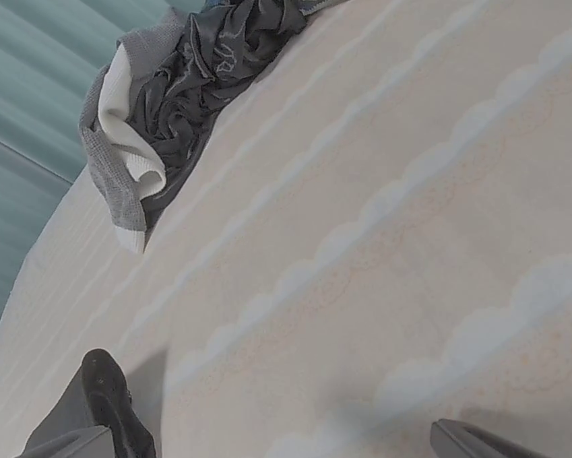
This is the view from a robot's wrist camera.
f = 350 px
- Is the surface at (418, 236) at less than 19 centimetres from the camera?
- Yes.
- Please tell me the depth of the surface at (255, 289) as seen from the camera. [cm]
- 19.2 centimetres or so.
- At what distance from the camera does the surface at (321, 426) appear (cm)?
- Close to 12.4 centimetres.
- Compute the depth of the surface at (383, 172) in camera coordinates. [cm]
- 17.1 centimetres or so.
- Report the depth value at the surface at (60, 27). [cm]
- Its depth is about 119.1 centimetres.
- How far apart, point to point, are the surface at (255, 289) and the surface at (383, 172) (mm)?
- That's roughly 93 millimetres.
